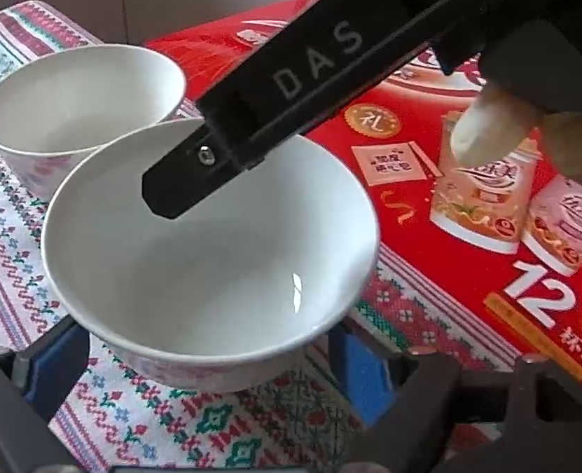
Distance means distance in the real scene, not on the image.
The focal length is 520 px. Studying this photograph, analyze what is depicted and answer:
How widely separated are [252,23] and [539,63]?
1.251 feet

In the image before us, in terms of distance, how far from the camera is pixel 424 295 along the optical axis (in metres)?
0.24

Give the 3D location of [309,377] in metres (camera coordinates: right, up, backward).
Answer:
(0.008, -0.057, -0.209)

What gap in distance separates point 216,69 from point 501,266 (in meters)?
0.25

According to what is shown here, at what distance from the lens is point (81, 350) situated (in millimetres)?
129

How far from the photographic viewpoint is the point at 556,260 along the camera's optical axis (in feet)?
0.95

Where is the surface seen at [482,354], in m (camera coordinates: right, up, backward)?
(0.087, -0.053, -0.221)

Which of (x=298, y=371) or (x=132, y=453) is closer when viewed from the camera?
(x=132, y=453)

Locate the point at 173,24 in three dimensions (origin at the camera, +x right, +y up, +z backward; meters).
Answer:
(-0.243, 0.451, -1.028)

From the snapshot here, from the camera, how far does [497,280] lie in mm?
274

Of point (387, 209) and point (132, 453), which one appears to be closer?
point (132, 453)

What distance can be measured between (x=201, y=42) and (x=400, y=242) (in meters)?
0.25

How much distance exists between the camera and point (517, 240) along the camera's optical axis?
297 mm

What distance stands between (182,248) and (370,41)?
0.386ft

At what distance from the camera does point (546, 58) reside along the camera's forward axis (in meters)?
0.11

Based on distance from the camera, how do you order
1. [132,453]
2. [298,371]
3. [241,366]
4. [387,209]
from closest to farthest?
[241,366]
[132,453]
[298,371]
[387,209]

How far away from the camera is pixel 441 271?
0.27 meters

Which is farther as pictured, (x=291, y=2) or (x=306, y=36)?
(x=291, y=2)

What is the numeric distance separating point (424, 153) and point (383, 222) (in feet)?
0.25

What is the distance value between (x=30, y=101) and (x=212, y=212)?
156 mm

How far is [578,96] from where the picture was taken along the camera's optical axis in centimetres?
11.4

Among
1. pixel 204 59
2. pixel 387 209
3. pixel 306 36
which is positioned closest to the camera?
pixel 306 36

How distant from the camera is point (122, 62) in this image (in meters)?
0.28
